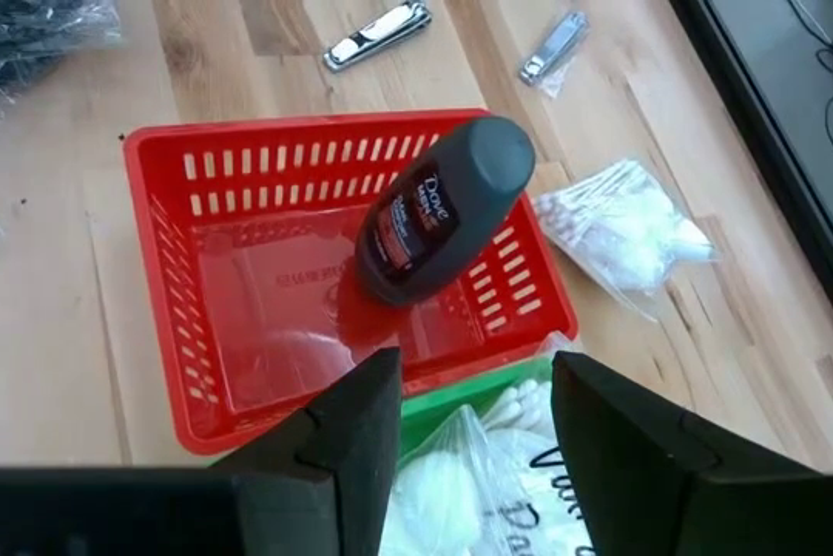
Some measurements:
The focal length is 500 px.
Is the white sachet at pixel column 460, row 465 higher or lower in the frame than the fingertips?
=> Lower.
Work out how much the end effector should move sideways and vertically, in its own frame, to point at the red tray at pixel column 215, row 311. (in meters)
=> Left 0.102 m / down 0.032 m.
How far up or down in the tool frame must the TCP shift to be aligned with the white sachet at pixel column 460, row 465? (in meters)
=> Down 0.063 m.
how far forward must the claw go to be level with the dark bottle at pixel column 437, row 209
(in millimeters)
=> Approx. 69 mm.
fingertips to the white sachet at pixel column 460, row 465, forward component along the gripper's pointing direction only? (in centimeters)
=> Approx. 4.2 cm.
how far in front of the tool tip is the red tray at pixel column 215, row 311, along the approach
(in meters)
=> Approx. 0.100 m.
